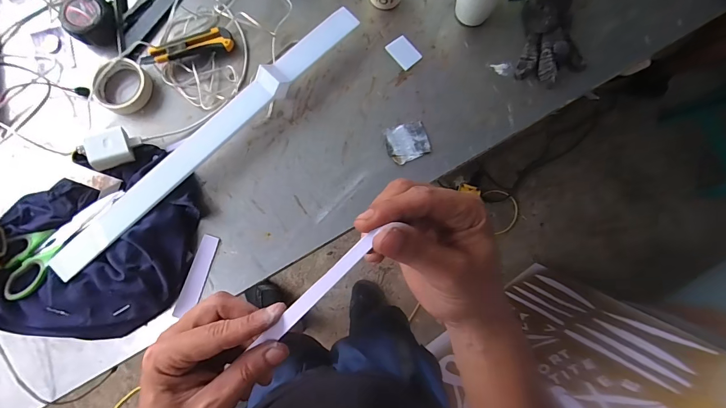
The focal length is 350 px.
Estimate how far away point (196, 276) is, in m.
0.559
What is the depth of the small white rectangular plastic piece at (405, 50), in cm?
62.3
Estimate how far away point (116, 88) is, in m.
0.590
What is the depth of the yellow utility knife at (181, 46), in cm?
60.8
